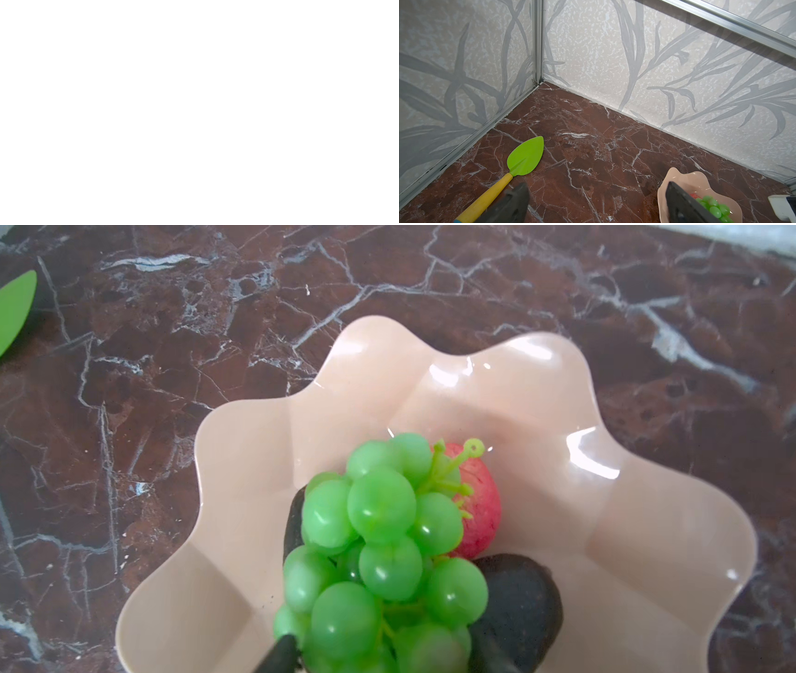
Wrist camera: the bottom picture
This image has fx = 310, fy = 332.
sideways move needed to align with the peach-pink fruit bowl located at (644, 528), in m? 0.119 m to the right
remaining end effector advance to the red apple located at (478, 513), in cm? 5.7 cm
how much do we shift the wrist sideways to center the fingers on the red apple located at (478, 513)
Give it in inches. 1.8 in to the right
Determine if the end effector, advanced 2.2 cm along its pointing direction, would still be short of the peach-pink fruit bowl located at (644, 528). Yes
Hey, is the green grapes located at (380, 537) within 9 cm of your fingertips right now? Yes
